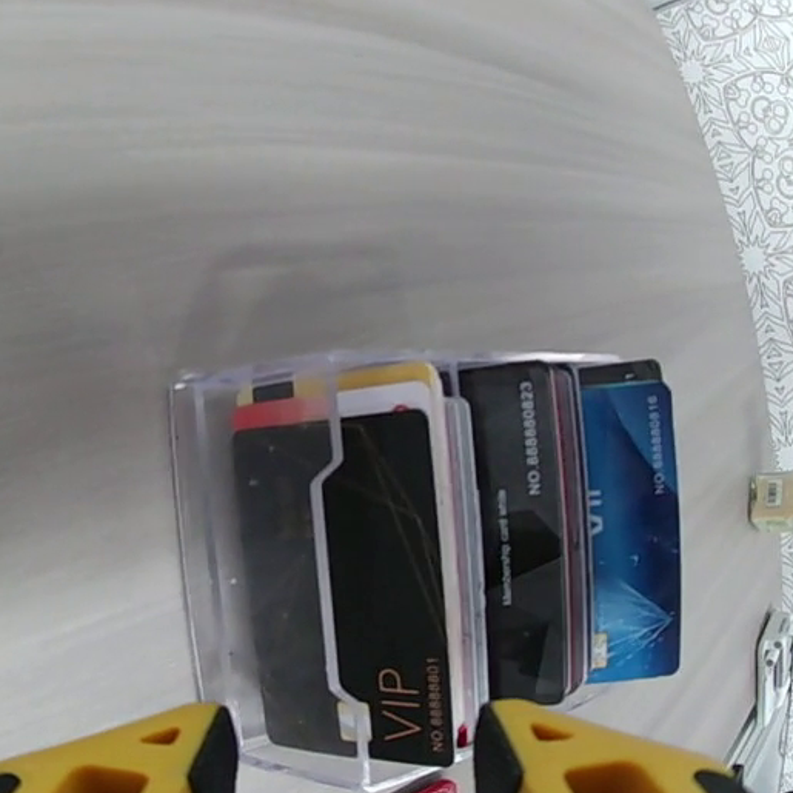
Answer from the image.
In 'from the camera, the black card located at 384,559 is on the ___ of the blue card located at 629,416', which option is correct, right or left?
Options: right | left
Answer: left
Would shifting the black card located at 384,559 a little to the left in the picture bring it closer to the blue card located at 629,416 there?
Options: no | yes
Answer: no
